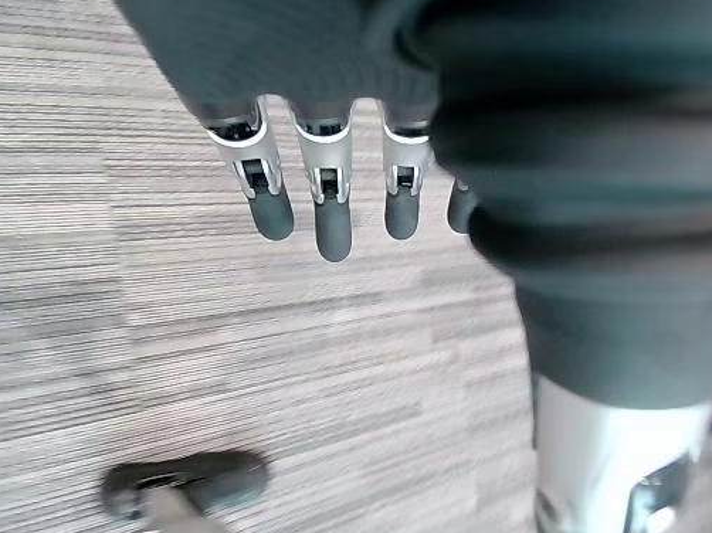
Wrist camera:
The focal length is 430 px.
Please tell me the depth of the surface at (316, 128) as seen from the camera.
0.110 m.
Next, the distance between the surface at (453, 471) and the surface at (610, 468).
0.650 m.
I'd like the distance from the camera to the surface at (453, 471).
0.629 m.
Find how much deeper the surface at (463, 467) is than the surface at (610, 468) in this image.
0.580 m.
